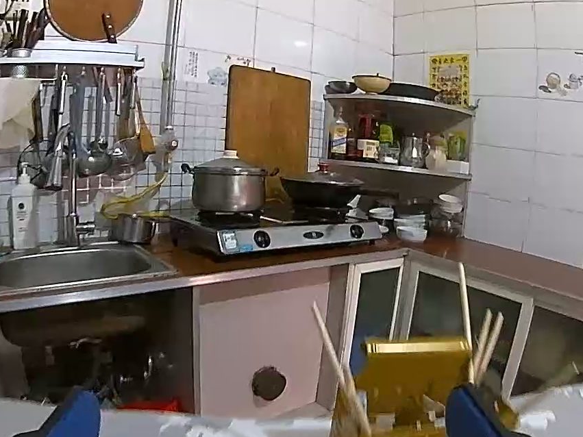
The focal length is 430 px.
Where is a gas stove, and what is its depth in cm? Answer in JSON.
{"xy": [283, 227], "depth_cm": 133.9}
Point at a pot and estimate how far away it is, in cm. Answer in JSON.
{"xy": [226, 183], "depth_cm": 130.6}
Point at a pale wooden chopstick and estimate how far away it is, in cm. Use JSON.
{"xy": [363, 421], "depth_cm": 29.0}
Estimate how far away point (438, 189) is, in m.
2.059
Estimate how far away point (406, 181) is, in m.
2.153
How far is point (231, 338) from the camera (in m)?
1.268
